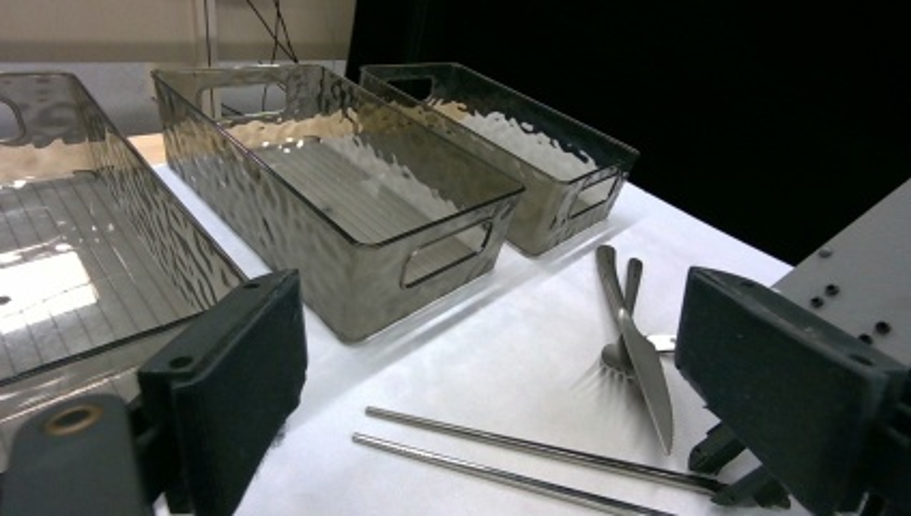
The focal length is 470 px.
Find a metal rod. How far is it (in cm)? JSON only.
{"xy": [516, 478], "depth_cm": 23.8}
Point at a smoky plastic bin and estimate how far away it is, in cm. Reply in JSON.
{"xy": [366, 207], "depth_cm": 40.7}
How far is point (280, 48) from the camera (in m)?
1.56
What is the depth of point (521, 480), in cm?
23.8
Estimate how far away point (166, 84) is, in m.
0.34
